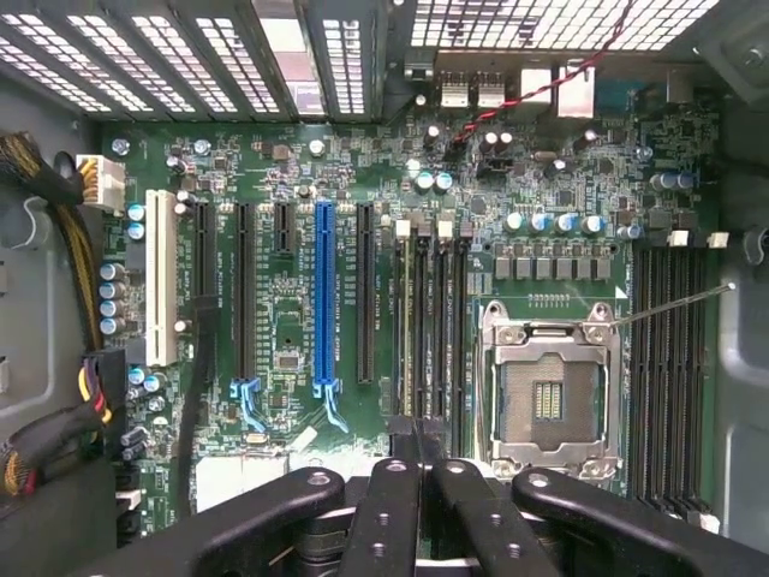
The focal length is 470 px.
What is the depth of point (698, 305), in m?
0.249
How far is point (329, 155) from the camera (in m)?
0.245
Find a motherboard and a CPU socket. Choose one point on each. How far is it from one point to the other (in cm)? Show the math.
Motherboard: pixel (412, 271), depth: about 24.4 cm
CPU socket: pixel (554, 373), depth: about 24.6 cm
Gap across the image: about 9.1 cm
Depth gap = 24.6 - 24.4 = 0.2 cm
Distance = sqrt(gap across the image^2 + depth gap^2) = sqrt(9.1^2 + 0.2^2) = 9.1 cm
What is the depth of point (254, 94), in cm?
21.0
